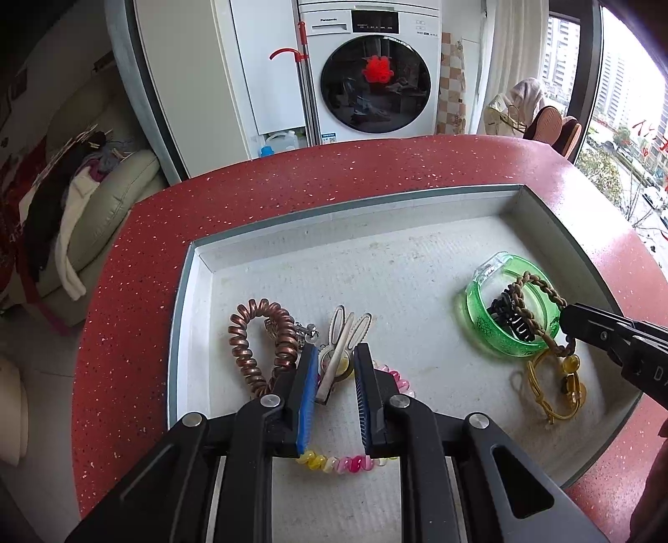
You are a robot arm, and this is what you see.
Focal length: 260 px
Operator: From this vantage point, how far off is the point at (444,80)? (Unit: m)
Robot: 0.875
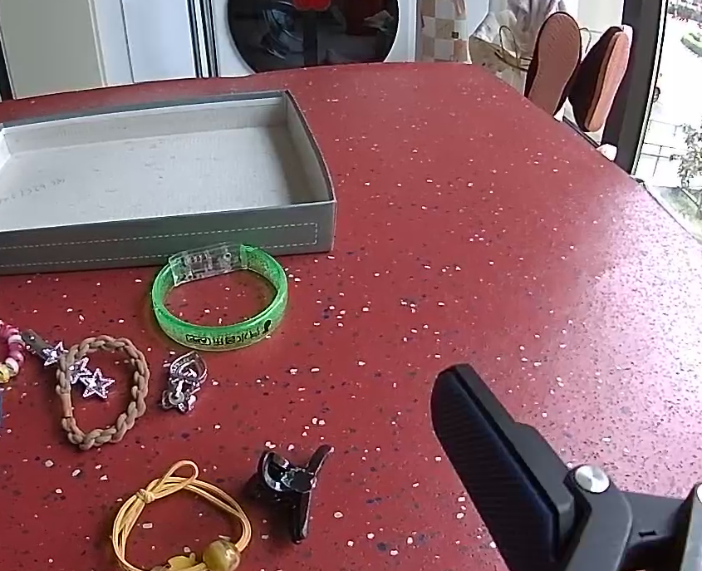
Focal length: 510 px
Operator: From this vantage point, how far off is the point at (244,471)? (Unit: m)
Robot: 0.202
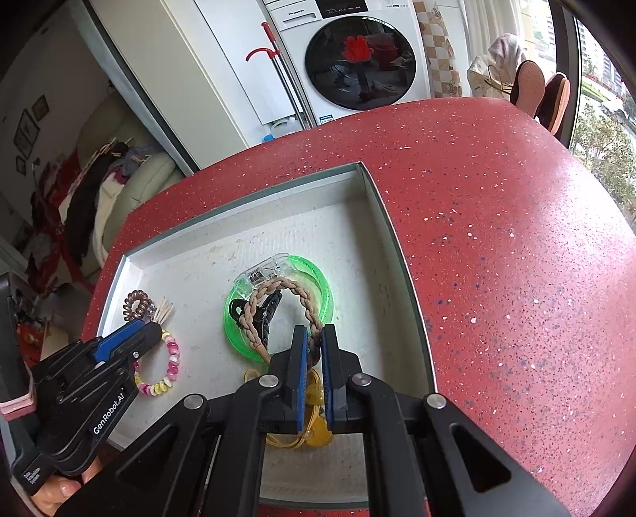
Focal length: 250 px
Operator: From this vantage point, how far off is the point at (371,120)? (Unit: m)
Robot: 0.276
